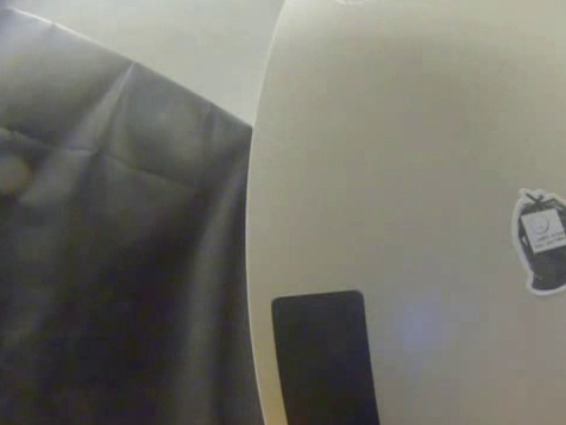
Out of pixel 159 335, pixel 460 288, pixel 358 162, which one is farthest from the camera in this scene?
pixel 159 335

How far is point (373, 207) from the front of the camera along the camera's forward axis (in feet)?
0.56

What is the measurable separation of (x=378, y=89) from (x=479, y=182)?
0.08 m

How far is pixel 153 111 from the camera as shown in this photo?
915mm

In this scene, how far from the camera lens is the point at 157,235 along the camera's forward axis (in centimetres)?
84.8

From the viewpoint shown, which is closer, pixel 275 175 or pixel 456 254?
pixel 456 254

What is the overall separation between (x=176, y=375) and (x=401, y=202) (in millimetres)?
743

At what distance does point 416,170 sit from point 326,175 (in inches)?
1.64

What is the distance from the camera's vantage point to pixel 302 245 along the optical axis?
172 mm

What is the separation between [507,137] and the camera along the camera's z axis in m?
0.17

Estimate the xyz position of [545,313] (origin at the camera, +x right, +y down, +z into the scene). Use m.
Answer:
(0.105, 0.045, 0.127)

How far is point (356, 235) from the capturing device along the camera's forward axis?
0.17m

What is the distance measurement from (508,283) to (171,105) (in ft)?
3.25

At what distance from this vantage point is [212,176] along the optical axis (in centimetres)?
101.4

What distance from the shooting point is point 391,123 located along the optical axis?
0.615ft

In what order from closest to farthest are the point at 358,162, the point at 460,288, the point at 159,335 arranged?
the point at 460,288
the point at 358,162
the point at 159,335

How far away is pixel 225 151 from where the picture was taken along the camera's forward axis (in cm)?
106.8

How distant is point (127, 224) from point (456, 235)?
2.526 ft

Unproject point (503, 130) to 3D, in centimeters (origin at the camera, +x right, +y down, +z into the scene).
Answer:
(10.2, -5.2, 16.8)

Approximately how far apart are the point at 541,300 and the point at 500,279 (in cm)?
2.1

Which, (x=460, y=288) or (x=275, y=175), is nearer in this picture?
(x=460, y=288)

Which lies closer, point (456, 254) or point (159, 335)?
point (456, 254)

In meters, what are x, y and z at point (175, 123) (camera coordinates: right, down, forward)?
(-0.297, -0.269, 0.966)
